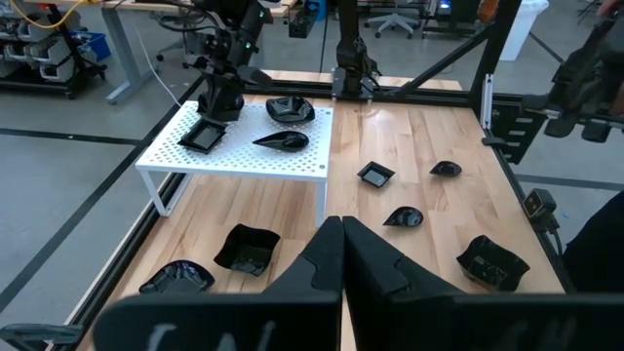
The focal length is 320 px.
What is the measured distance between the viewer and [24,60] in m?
2.50

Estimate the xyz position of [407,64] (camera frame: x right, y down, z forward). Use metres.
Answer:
(0.908, -1.118, 3.091)

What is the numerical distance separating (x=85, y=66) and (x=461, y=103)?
3.17 m

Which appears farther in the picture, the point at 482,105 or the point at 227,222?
the point at 482,105

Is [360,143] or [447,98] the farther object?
[447,98]

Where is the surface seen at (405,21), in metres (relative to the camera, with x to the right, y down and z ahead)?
(1.069, -1.852, 3.708)

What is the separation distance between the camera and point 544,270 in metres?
0.53

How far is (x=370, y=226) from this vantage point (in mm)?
597

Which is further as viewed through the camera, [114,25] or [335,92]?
[114,25]

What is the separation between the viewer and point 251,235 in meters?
0.55

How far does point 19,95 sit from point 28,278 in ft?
6.85

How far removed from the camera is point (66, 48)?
2.59m

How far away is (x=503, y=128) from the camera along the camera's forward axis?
94.7cm

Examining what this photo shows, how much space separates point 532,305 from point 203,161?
1.738 feet

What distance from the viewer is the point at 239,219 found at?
1.980 feet

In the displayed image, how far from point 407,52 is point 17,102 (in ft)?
11.72

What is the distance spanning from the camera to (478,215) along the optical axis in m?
0.62

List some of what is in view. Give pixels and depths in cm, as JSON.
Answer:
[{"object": "white board", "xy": [244, 146], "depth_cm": 55.1}]
